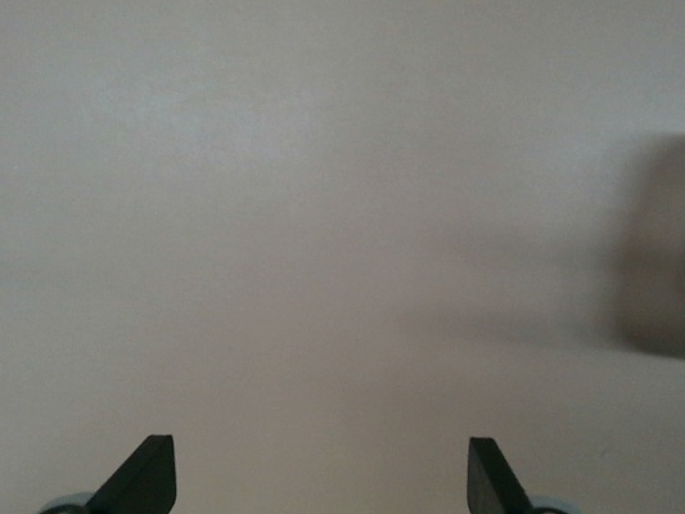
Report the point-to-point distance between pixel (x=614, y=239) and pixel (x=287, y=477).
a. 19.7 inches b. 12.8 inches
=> a. 19.7 inches
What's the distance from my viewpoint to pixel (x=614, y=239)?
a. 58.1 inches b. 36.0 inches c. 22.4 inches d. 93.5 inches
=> c. 22.4 inches
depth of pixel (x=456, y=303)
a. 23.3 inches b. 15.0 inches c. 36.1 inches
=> a. 23.3 inches
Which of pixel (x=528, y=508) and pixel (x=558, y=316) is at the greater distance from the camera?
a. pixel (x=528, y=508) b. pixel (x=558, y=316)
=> b. pixel (x=558, y=316)
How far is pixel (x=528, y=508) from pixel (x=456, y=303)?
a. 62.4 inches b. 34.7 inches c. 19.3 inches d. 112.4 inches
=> c. 19.3 inches
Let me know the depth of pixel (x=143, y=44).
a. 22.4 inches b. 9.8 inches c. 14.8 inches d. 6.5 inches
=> a. 22.4 inches
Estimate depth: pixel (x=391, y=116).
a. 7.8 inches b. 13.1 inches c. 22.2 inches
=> c. 22.2 inches
